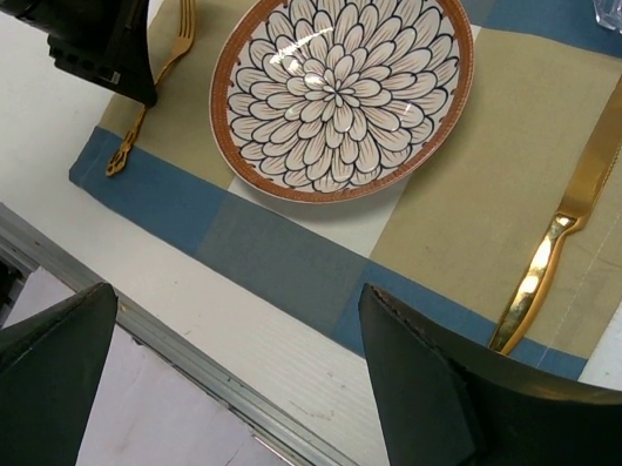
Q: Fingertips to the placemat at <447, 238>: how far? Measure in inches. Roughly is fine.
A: 9 in, roughly.
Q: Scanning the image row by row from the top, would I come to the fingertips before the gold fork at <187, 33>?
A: No.
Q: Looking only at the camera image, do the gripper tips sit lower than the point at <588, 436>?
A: No.
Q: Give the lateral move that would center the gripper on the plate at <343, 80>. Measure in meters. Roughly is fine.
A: Probably 0.08 m right.
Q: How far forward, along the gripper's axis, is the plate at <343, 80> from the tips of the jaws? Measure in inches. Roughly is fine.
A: 10 in or so.
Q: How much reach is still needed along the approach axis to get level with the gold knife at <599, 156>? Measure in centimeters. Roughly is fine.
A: Roughly 15 cm.
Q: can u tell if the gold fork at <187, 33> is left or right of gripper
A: Left for the gold fork at <187, 33>.
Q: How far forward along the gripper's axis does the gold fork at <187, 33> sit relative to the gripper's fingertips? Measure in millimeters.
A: Around 373 mm to go.
